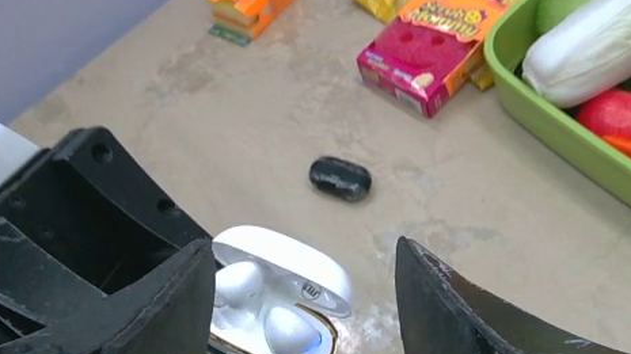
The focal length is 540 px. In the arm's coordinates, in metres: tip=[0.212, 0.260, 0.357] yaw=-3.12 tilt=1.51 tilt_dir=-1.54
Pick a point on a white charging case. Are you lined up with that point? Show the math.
White charging case: at (304, 282)
Spot straight below the gripper: (318, 290)
Gap right in the image ≈ -0.005 m
Gap up in the image ≈ 0.003 m
Image right, in the arm's axes = (cos(yaw), sin(yaw)) = (cos(-3.12), sin(-3.12)) = (-1.000, -0.022)
Image up, in the arm's axes = (-sin(yaw), cos(yaw)) = (0.022, -1.000)
Move = gap right × image right + gap up × image up = -0.005 × (-1.000, -0.022) + 0.003 × (0.022, -1.000) = (0.005, -0.003) m
Goal = tip + move = (0.212, 0.260) + (0.005, -0.003) = (0.217, 0.257) m
Distance to move = √(0.005² + (-0.003)²) = 0.006 m
Lined up (within 0.02 m)? 0.006 < 0.02, so yes
